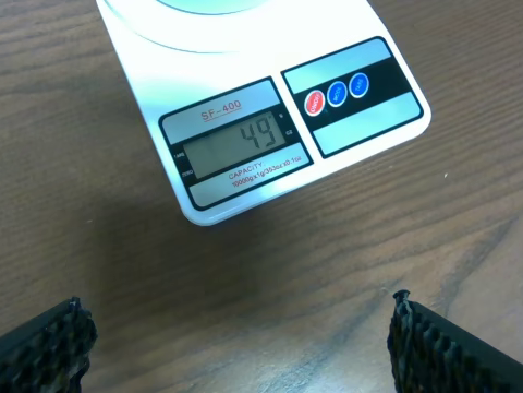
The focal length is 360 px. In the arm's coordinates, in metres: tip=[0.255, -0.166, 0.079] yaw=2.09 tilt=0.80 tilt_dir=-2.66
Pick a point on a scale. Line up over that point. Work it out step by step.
Scale: at (275, 86)
Going straight down, the gripper lands at: (232, 322)
Error right in the picture ≈ 0.021 m
Error up in the picture ≈ 0.124 m
Picture right, in the arm's axes = (cos(yaw), sin(yaw)) = (cos(2.09), sin(2.09)) = (-0.496, 0.868)
Picture up, in the arm's axes = (-sin(yaw), cos(yaw)) = (-0.868, -0.496)
Move = error right × picture right + error up × picture up = 0.021 × (-0.496, 0.868) + 0.124 × (-0.868, -0.496) = (-0.118, -0.043) m
New position = tip + move = (0.255, -0.166) + (-0.118, -0.043) = (0.137, -0.209) m
Distance to move = √((-0.118)² + (-0.043)²) = 0.126 m
Lined up to begin with (within 0.02 m)? 0.126 ≥ 0.02, so no
